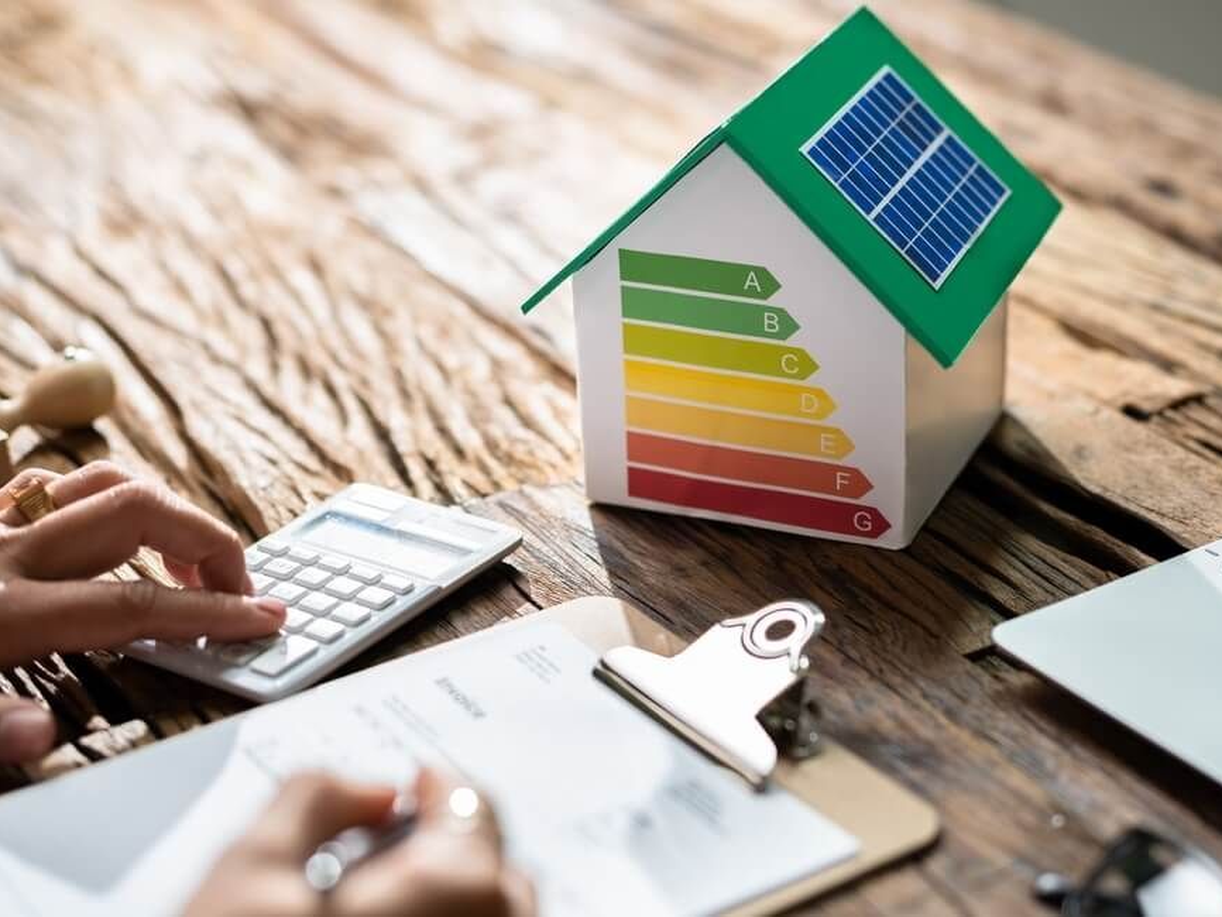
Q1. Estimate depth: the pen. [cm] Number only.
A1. 72.5

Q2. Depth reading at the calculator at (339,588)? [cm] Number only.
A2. 88.4

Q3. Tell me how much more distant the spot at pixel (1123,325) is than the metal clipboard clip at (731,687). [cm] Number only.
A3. 34.8

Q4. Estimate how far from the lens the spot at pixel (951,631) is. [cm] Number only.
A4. 88.3

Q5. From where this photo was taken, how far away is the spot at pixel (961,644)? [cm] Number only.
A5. 87.5

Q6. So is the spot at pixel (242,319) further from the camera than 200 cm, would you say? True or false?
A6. false

